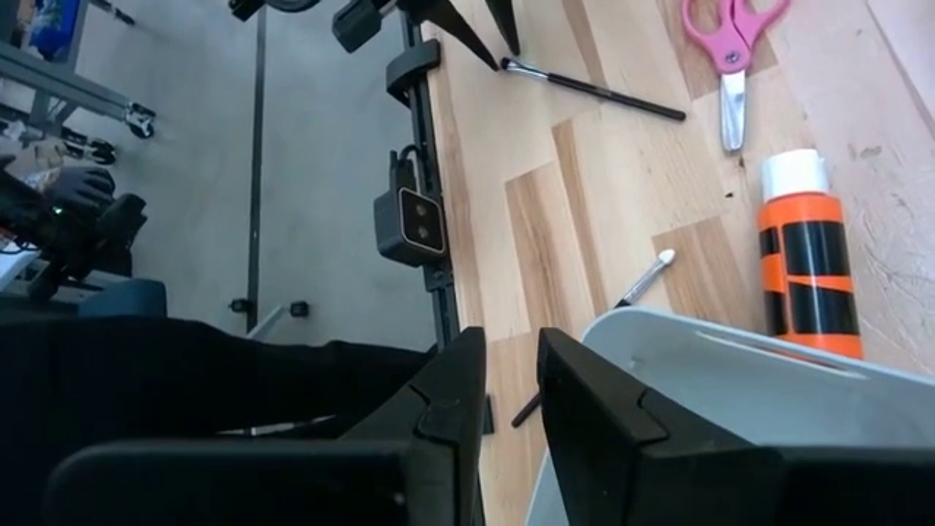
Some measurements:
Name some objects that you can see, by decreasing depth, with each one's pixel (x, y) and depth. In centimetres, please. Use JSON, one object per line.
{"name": "black camera", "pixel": [409, 225], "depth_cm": 32.8}
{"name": "pink scissors", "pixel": [729, 47], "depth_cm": 27.1}
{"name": "white plastic bin", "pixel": [761, 389], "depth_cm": 23.1}
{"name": "orange striped bottle", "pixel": [805, 272], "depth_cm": 20.7}

